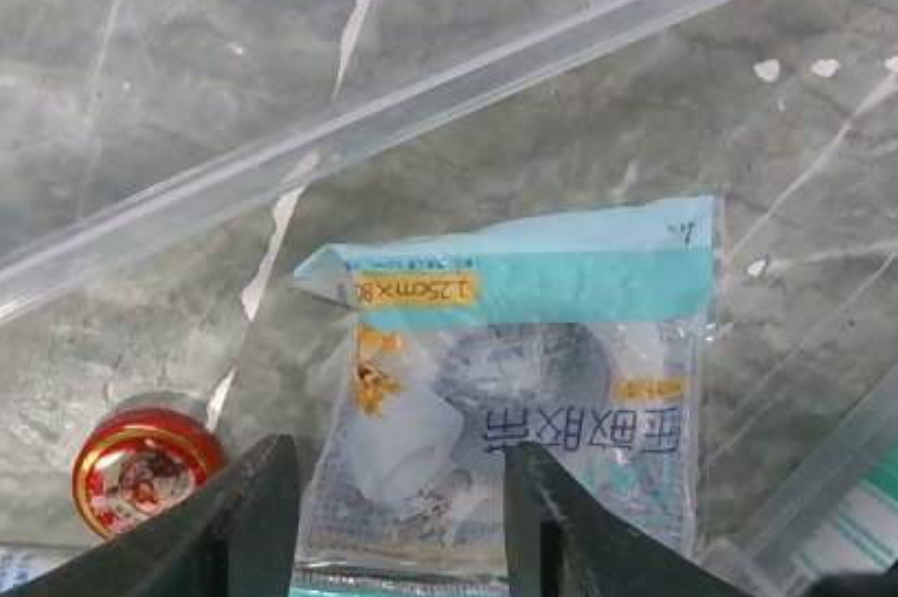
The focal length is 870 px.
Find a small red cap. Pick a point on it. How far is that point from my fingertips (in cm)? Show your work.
Where the fingertips would meet: pixel (415, 449), depth ≈ 14.9 cm
Small red cap: pixel (146, 457), depth ≈ 14.9 cm
Forward = object depth − fingertip depth = 14.9 − 14.9 = 0.0 cm
Right of the fingertips ≈ -4.7 cm
Down from the fingertips ≈ 0.2 cm
Straight-line distance = √(forward² + right² + down²) = √(0.0² + (-4.7)² + 0.2²) = 4.7 cm
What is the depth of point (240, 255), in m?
0.148
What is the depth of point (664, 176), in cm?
15.3
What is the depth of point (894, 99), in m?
0.154
